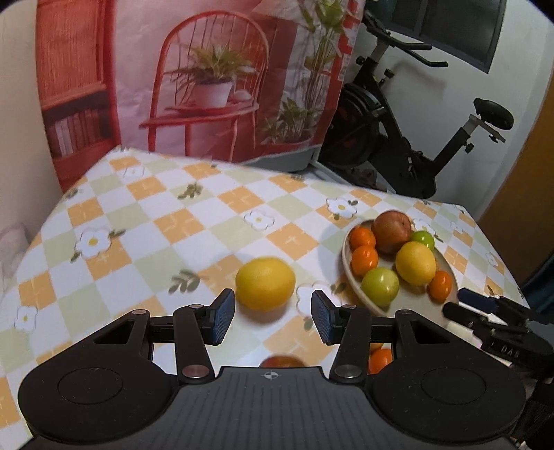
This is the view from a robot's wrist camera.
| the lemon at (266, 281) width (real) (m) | 0.06 |
